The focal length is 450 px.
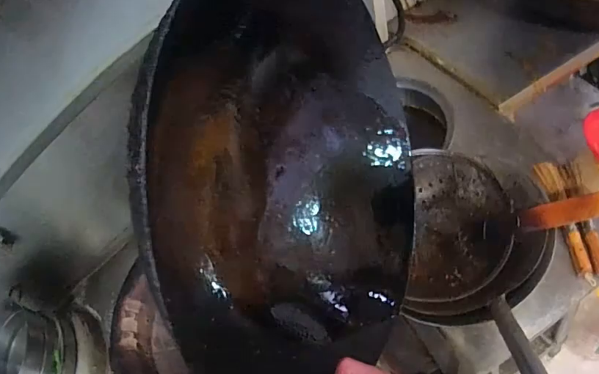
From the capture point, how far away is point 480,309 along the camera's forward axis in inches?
21.79

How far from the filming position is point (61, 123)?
38.18 inches

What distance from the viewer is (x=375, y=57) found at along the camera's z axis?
1.901 feet

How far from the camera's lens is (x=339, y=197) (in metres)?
0.48

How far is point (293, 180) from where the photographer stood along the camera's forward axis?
464 mm

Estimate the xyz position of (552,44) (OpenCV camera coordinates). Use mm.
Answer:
(573, -362, 900)

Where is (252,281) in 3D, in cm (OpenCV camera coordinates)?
(-4.3, 8.5, 40.2)

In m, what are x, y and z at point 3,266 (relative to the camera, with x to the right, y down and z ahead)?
(-0.790, 0.170, 1.003)

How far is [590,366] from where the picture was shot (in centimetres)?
112.8

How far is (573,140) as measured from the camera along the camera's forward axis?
4.480 ft

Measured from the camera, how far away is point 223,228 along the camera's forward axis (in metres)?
0.40

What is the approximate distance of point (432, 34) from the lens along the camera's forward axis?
3.706 feet
